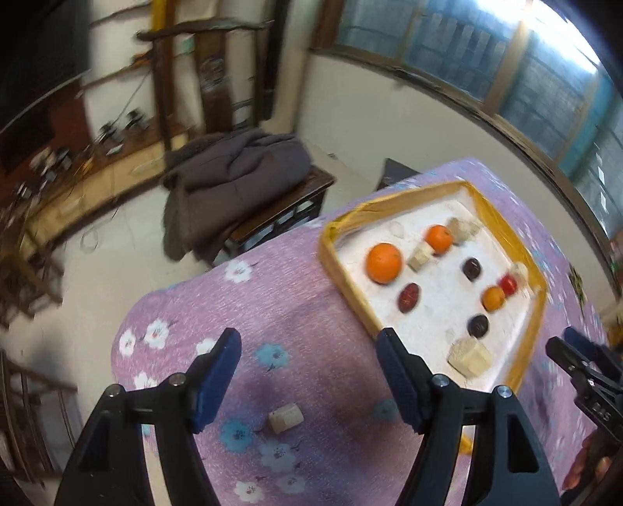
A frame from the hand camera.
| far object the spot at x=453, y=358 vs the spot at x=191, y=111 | the spot at x=191, y=111 |
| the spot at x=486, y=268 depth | 26.1 cm |
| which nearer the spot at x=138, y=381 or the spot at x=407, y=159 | the spot at x=138, y=381 |
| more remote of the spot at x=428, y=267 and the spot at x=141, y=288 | the spot at x=141, y=288 |
